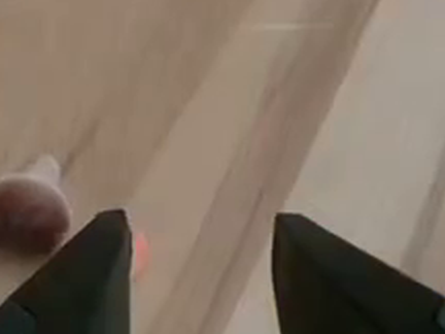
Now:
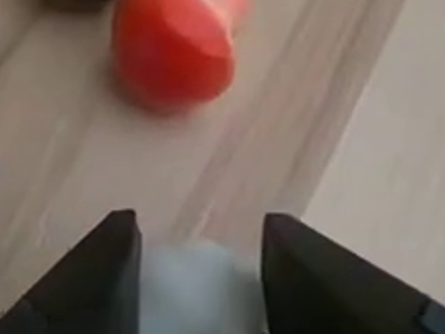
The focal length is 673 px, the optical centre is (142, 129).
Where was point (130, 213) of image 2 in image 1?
on the gripper
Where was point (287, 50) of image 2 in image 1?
[179, 283]
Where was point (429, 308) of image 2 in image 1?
on the gripper
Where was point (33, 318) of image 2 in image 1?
on the gripper
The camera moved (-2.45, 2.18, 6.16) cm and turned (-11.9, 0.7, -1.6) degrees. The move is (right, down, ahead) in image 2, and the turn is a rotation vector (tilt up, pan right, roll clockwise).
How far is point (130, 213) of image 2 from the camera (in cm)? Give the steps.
In image 1: it moves with the camera, so can't triangulate
Depth ~ 10.7 cm
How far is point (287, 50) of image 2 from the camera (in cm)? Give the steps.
In image 1: (179, 283)
Lens distortion: small
Without the rotation = (179, 283) rotated by (11.9, -0.7, 1.6) degrees = (168, 141)
Parallax in x = 168 - 287 = -119 px
Pixels from centre = 168 - 142 = 26 px
Depth = (focal length * move right - pixels from centre * move ahead) / parallax = (673 * (-2.45) - 26 * 6.16) / (-119) = (-1648.85 - 160.16) / (-119) = -1809.01 / (-119) = 15.2 cm
